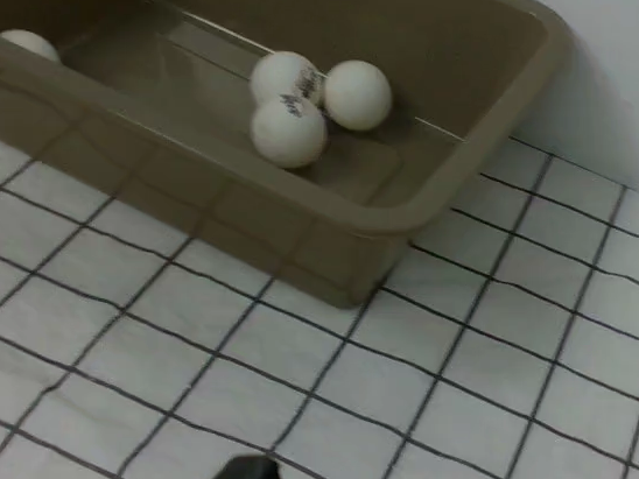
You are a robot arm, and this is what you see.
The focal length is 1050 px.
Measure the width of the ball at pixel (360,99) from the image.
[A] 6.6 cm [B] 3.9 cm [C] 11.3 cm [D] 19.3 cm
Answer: B
